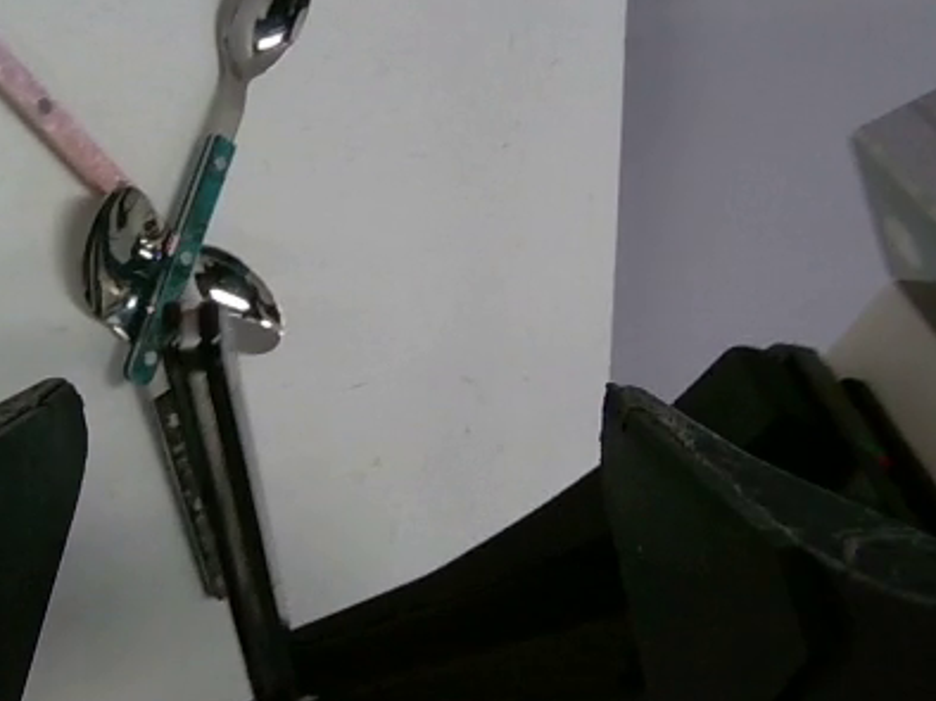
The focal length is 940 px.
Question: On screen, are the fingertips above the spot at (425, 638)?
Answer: yes

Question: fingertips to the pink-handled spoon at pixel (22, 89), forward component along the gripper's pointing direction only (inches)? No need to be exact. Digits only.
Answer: 8

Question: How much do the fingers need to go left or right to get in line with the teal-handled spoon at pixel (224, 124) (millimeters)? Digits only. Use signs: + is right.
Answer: -65

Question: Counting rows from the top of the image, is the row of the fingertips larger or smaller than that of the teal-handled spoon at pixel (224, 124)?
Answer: larger

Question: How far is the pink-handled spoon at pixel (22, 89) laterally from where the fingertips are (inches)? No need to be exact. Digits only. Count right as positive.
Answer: -5

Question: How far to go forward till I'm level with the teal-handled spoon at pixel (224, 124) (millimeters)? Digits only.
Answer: 255

